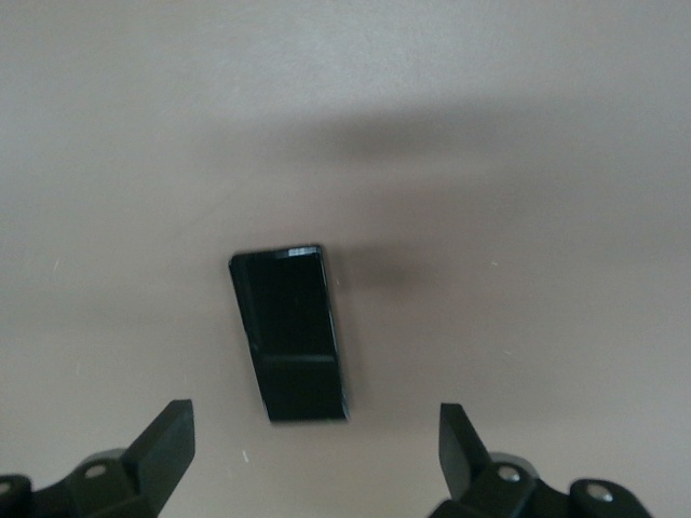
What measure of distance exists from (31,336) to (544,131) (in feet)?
1.437

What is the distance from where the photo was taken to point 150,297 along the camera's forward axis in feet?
1.106

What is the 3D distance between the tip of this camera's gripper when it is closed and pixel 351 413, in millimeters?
220

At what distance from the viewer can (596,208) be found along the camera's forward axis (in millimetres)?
292

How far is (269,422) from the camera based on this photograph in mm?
378

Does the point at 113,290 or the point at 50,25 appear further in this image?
the point at 113,290

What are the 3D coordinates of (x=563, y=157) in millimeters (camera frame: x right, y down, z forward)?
(145, -70, 280)

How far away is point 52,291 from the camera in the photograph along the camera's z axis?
340 millimetres

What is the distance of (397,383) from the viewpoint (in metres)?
0.355

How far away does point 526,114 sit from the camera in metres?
0.272

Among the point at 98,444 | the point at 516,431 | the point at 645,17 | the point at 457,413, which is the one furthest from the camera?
the point at 98,444

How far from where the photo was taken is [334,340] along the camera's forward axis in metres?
0.334

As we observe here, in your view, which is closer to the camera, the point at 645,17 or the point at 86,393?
the point at 645,17

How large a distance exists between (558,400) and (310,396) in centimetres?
21.2

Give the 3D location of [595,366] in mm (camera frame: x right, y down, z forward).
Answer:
(202, 87, 339)

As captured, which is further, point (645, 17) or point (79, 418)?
point (79, 418)

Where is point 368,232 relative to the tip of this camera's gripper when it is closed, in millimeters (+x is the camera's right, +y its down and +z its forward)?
(26, -80, 144)

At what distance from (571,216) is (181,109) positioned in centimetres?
28.1

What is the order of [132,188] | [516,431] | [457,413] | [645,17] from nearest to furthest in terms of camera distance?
[457,413], [645,17], [132,188], [516,431]

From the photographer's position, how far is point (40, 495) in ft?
0.340

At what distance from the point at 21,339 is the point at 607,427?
1.692 ft

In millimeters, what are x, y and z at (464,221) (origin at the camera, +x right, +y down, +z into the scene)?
(84, -28, 300)

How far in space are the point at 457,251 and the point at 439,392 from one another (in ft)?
0.420

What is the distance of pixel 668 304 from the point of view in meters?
0.316

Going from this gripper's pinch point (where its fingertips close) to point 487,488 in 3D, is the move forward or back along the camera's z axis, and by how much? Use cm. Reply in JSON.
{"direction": "back", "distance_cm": 6.5}

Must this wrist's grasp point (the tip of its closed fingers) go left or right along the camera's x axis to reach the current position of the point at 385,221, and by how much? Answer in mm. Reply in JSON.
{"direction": "right", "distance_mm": 38}

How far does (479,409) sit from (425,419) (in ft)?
0.155
